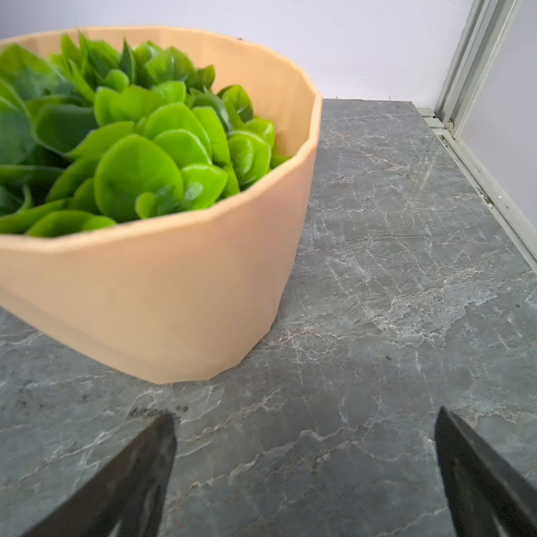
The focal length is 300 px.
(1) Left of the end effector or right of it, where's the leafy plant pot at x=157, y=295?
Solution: Left
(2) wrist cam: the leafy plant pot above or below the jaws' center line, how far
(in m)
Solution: 0.043 metres up
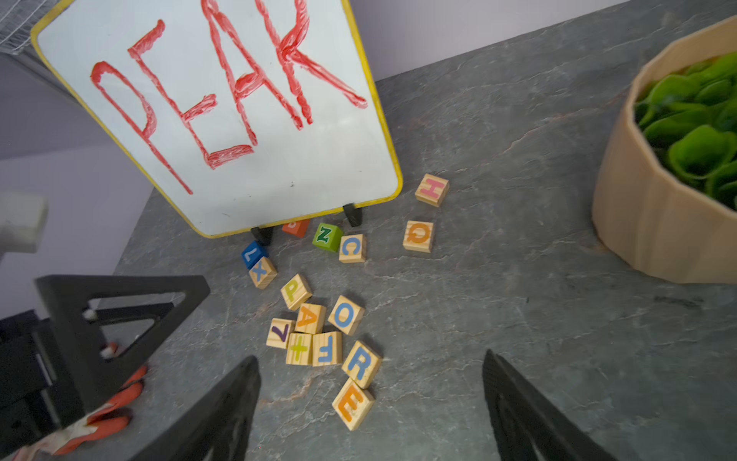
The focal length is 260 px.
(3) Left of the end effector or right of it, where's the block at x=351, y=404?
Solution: Left
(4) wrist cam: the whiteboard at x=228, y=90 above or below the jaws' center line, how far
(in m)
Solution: 0.085 metres up
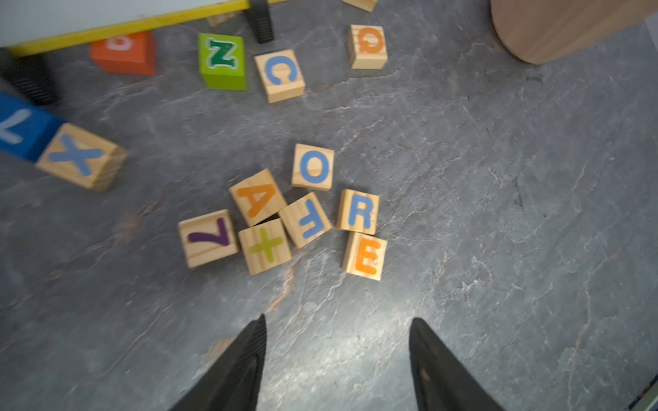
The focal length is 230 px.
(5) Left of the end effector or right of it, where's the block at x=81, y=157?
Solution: Left
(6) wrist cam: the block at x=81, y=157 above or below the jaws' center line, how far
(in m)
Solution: 0.048 metres up
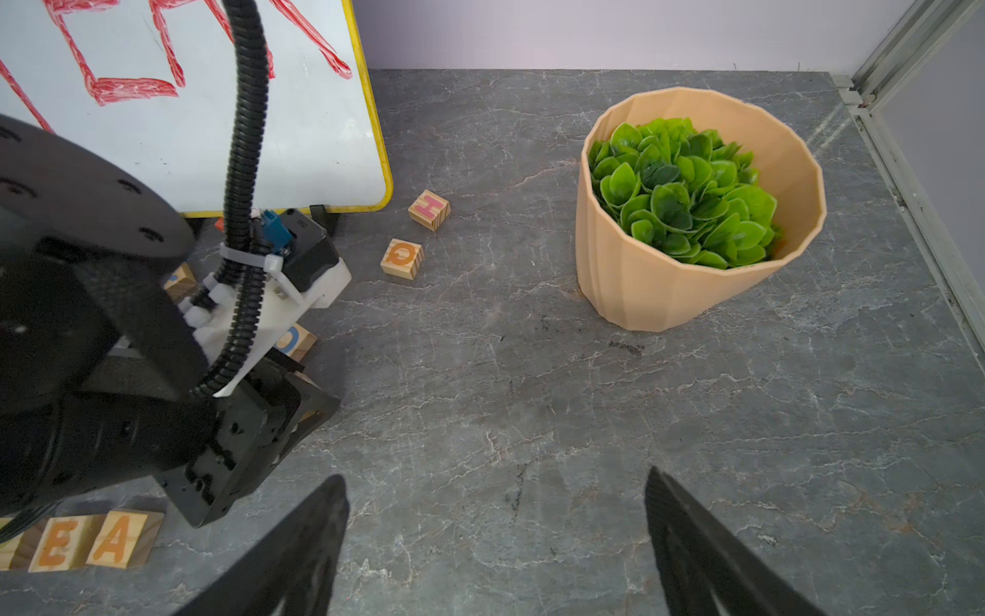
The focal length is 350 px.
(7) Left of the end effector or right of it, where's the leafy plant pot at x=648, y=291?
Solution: Right
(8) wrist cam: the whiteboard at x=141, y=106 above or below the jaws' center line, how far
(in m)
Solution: 0.095 metres up
